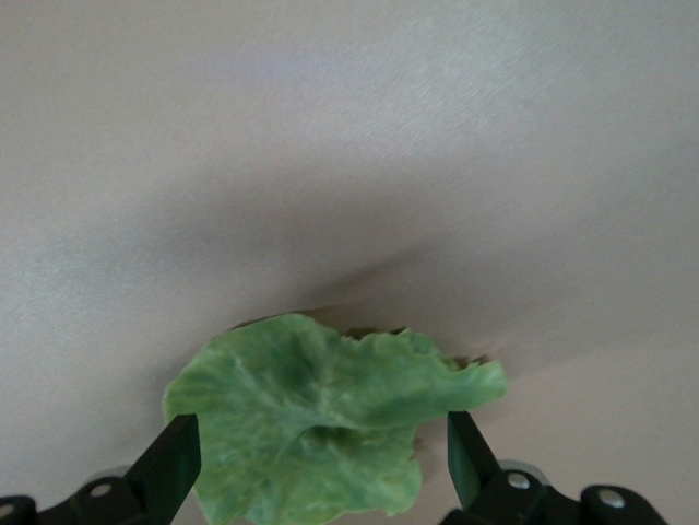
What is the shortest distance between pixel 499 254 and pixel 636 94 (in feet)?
0.248

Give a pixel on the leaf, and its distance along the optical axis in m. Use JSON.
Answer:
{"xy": [317, 422], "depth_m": 0.188}

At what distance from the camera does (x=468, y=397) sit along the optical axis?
0.176 m

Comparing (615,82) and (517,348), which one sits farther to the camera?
(517,348)

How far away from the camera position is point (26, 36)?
0.519 ft

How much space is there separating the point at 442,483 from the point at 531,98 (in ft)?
0.573

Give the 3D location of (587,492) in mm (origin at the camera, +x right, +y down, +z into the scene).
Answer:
(55, 53, 98)

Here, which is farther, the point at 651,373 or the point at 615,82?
the point at 651,373

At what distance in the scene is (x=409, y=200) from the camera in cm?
16.7

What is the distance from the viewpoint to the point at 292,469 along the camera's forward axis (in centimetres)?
19.8

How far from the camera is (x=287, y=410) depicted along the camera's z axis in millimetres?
189

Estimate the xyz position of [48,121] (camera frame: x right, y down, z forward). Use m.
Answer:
(-0.120, -0.056, 0.166)

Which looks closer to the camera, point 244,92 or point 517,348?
point 244,92

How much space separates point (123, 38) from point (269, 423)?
16.8cm

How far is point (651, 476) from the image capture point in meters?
0.195

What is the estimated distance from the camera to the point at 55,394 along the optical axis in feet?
0.647

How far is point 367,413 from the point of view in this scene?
17.6 cm

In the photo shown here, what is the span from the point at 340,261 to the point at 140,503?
104 mm
